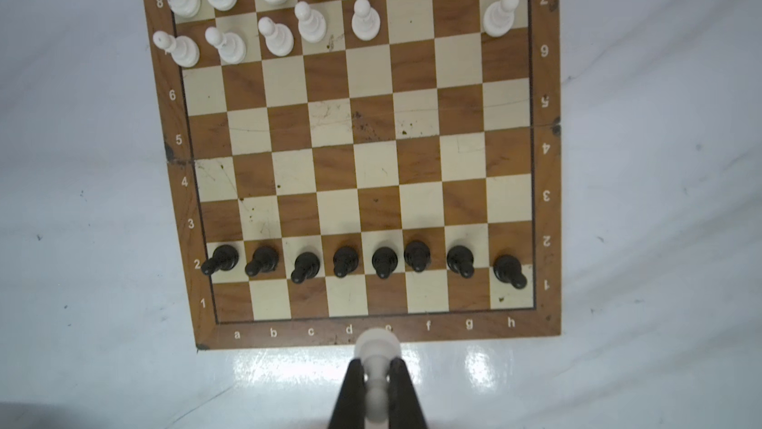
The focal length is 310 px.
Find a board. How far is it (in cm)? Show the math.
Pixel: (392, 140)
Edges: (165, 147), (560, 142)
Span in pixels = √((560 − 165)² + (147 − 142)²) = 395 px
Physical span ≈ 24.2 cm
Depth = focal length × physical span ÷ span in pixels = 310 × 24.2 ÷ 395 = 19.0 cm
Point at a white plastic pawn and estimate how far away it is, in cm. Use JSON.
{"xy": [498, 18], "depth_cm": 16.6}
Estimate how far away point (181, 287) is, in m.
0.23
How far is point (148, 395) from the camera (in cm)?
23.8
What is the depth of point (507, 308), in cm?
19.0
